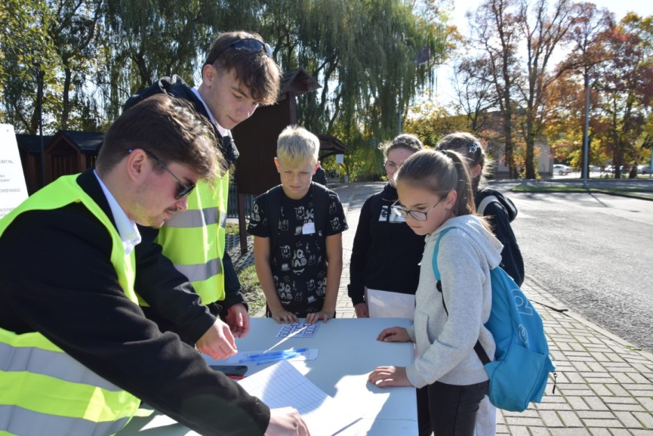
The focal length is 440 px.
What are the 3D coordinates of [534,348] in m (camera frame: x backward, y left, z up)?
(-1.57, -0.74, -0.47)

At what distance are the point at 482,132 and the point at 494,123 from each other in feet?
3.91

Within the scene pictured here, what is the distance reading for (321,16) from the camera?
47.5 feet

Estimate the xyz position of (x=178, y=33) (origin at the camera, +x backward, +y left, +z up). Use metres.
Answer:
(-12.52, 4.20, 5.24)

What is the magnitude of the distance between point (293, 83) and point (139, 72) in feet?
30.6

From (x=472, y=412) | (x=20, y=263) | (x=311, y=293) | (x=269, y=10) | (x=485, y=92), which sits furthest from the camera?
(x=485, y=92)

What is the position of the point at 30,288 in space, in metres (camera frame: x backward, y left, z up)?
(-0.82, 0.55, -0.13)

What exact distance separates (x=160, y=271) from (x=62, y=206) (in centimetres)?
59

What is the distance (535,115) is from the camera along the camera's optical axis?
2927 cm

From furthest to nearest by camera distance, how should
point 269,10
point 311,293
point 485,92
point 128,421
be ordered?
point 485,92
point 269,10
point 311,293
point 128,421

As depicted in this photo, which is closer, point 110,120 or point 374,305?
point 374,305

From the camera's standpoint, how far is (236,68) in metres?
1.81

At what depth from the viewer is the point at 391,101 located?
17250 millimetres

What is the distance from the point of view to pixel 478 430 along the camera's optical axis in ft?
6.33

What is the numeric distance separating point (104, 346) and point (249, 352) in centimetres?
101

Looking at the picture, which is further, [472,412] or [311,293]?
[311,293]

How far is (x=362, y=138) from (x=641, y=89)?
21.4m

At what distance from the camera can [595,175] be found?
4634 cm

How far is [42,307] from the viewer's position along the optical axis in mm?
836

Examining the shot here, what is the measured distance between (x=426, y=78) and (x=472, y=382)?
19083 millimetres

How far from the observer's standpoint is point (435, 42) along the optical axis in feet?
63.2

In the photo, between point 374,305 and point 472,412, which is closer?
point 472,412

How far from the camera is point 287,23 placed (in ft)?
47.0
